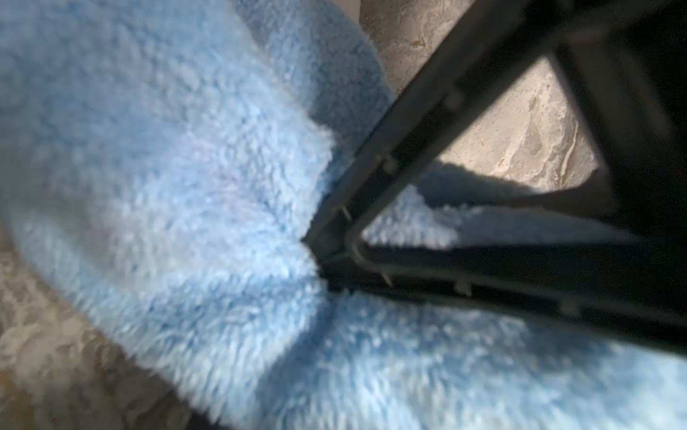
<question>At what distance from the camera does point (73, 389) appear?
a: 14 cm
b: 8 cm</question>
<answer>b</answer>
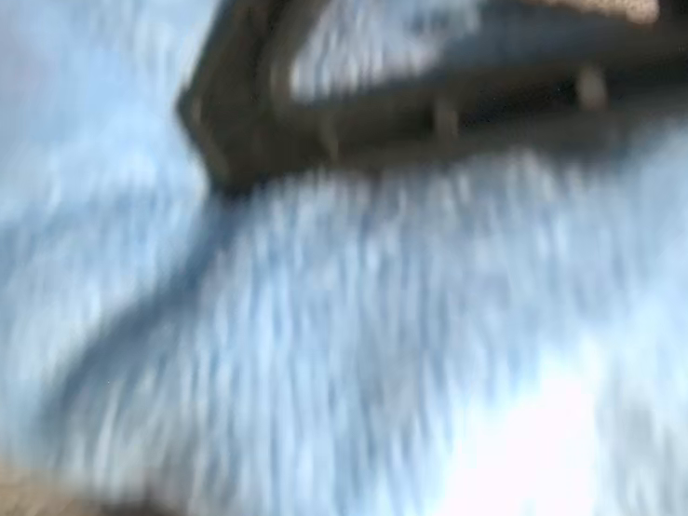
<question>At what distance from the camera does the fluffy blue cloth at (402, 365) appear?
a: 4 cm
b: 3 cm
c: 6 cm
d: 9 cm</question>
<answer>c</answer>
